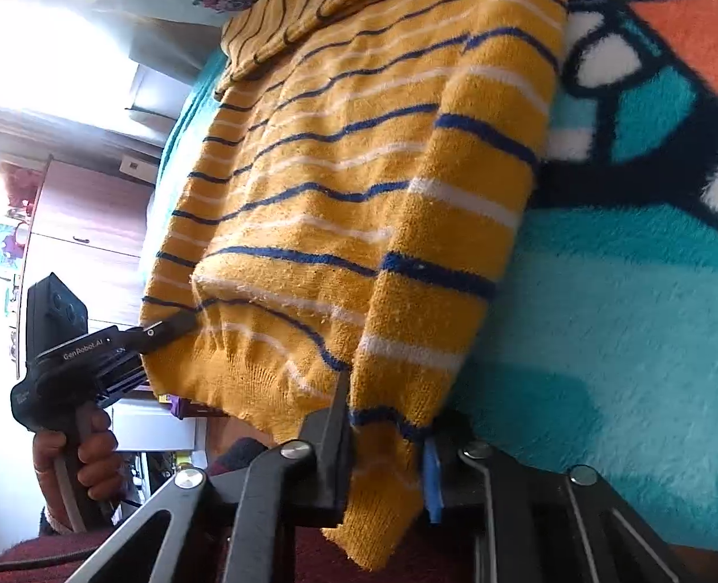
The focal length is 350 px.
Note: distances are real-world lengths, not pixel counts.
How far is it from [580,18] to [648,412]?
0.508 feet

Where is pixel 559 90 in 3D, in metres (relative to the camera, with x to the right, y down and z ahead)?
(0.074, -0.076, 0.100)

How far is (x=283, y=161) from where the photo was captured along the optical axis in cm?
19.7

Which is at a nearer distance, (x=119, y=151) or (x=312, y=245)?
(x=312, y=245)

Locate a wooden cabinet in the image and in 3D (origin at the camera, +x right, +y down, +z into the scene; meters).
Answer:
[90, 228], at (-1.326, -0.301, 1.331)

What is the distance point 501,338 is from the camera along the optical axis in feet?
0.35

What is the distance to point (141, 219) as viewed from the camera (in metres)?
1.54

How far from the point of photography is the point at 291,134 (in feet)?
0.66

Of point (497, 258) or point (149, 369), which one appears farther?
point (149, 369)

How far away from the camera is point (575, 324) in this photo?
0.09 metres

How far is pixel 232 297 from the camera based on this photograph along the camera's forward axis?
0.615 ft

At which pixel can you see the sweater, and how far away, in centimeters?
[341,165], 17.0 centimeters

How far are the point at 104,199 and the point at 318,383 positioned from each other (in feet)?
6.10

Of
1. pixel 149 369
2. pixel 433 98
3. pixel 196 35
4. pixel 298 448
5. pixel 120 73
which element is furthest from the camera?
pixel 120 73

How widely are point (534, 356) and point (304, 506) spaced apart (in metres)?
0.08

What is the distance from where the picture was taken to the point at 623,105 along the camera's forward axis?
0.272ft

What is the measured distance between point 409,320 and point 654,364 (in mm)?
74

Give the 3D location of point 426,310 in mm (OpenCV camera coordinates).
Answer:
(18, 5, 92)

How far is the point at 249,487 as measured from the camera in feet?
0.21
